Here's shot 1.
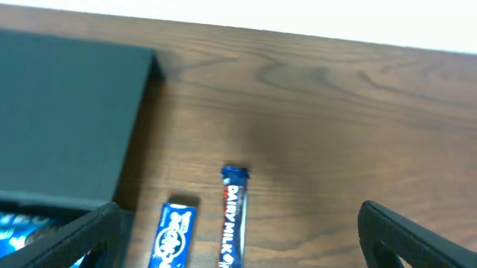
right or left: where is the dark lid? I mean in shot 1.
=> Left.
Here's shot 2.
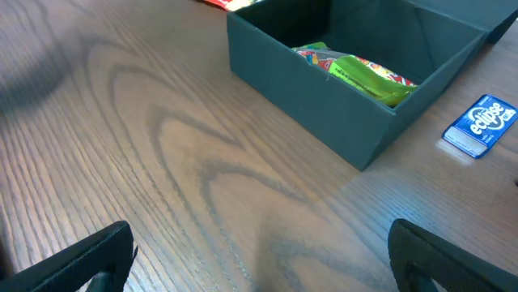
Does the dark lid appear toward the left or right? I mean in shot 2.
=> Right.
